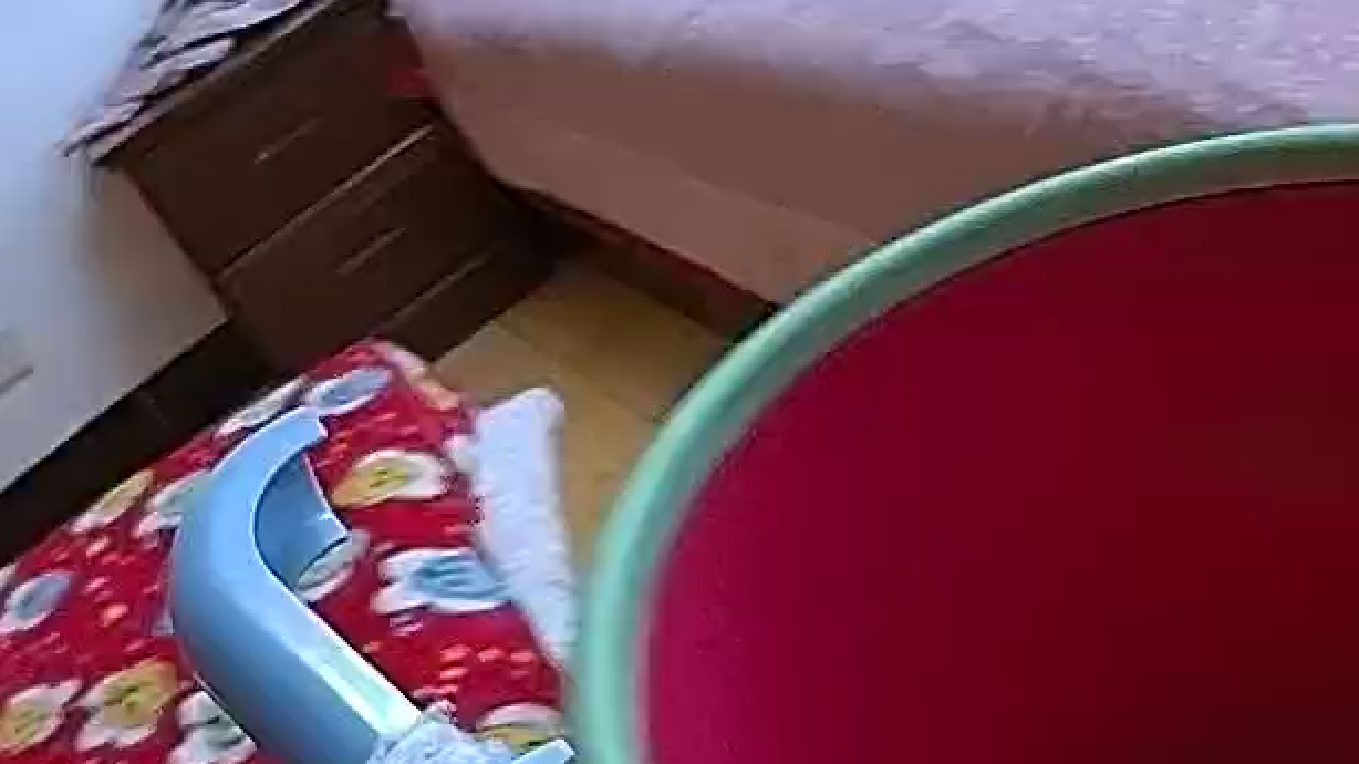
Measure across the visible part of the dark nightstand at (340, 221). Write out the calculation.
Real size ≈ 49.9 cm
Edge pixels: (228, 53), (428, 353)
Size in pixels = sqrt((428 - 228)^2 + (353 - 53)^2) = 361 px
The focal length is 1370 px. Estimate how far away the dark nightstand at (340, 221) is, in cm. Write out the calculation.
Depth = focal length * real size / size in pixels = 1370 * 49.9 / 361 = 189.4 cm
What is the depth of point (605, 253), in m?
1.74
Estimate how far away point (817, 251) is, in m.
1.09
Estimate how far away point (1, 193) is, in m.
1.97
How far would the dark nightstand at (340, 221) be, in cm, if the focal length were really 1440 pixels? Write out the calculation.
Depth = focal length * real size / size in pixels = 1440 * 49.9 / 361 = 199.0 cm
